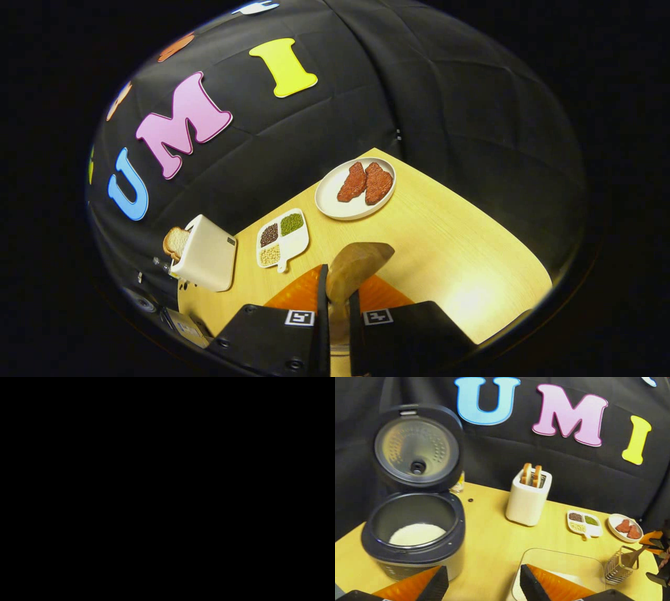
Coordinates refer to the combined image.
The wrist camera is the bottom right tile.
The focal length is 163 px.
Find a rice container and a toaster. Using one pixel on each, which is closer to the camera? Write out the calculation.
Rice container: pixel (561, 562), depth ≈ 34.4 cm
Toaster: pixel (526, 497), depth ≈ 51.8 cm
Comparison: 34.4 < 51.8
Answer: rice container
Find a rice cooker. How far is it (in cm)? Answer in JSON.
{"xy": [416, 539], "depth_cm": 38.0}
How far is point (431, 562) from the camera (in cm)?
24.5
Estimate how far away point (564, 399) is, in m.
0.584
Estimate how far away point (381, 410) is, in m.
0.741
